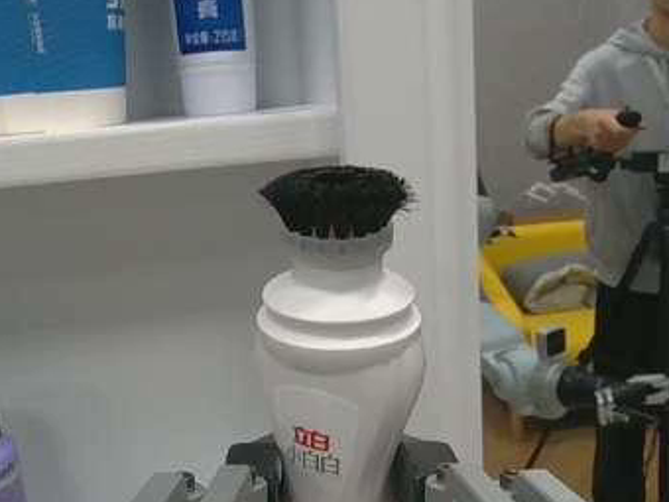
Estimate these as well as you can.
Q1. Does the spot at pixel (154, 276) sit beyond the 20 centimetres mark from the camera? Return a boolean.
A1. true

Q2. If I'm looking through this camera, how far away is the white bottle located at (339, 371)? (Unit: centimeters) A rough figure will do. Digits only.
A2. 18

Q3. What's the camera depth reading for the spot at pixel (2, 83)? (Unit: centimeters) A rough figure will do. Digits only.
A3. 27

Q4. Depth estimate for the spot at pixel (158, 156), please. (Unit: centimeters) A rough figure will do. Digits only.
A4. 28

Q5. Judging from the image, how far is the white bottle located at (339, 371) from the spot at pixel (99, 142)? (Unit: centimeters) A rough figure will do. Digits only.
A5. 15

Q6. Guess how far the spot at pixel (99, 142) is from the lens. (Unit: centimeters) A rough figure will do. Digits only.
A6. 28

